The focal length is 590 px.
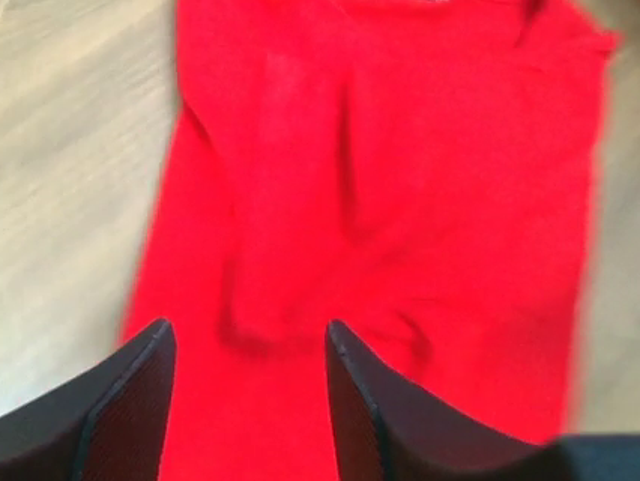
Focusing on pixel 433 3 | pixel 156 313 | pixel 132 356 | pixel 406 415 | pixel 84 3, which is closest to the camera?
pixel 406 415

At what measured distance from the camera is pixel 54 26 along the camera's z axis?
1.006ft

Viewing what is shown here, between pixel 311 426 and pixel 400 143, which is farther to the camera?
pixel 400 143

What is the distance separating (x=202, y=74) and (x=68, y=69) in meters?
0.071

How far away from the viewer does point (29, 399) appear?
26.9cm

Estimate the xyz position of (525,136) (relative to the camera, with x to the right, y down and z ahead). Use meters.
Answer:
(0.127, -0.065, 0.378)

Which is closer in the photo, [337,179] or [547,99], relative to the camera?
[337,179]

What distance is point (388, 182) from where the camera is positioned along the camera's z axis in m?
0.339

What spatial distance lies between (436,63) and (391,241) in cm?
11.8

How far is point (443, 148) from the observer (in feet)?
1.176

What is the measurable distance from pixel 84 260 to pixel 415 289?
0.180 metres

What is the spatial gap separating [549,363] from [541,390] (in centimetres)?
1.7

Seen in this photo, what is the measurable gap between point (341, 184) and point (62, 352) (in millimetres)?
172

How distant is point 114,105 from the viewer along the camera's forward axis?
309mm

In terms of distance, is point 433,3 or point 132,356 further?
point 433,3

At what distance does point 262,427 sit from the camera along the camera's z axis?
29.8cm

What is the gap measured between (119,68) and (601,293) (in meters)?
0.320

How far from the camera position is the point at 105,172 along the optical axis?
301mm

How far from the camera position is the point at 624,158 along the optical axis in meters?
0.406

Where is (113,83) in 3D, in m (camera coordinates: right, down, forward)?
(-0.111, -0.085, 0.311)

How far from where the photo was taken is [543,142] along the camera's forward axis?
1.252ft

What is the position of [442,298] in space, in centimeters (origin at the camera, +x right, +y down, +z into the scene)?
(6.9, 3.3, 34.1)

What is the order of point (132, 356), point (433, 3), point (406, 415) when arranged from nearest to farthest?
point (406, 415) → point (132, 356) → point (433, 3)
